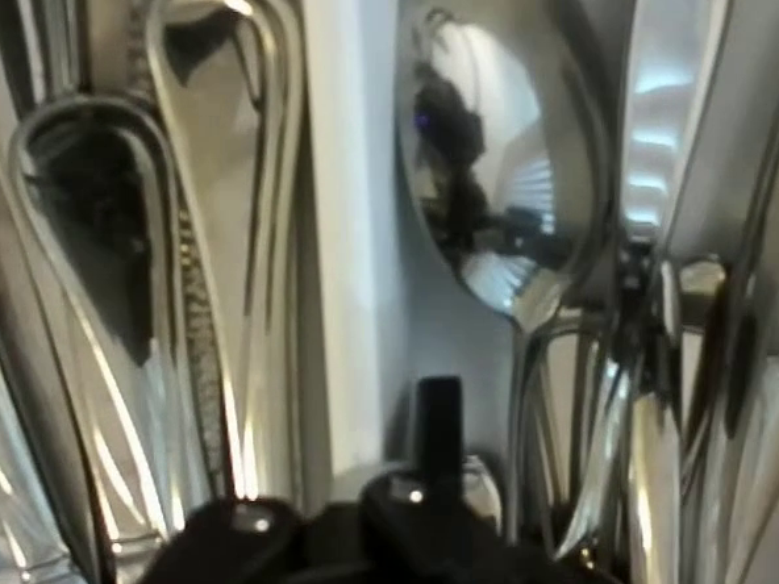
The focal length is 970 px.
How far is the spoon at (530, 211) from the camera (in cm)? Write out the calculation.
Physical size ≈ 2.9 cm
Endpoints: (417, 211), (603, 211)
Apparent size = 603 - 417 = 186 px
Depth = focal length · physical size / apparent size = 970 · 2.9 / 186 = 15.1 cm
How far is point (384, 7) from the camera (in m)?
0.132
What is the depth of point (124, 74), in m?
0.140
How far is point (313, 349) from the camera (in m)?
0.156
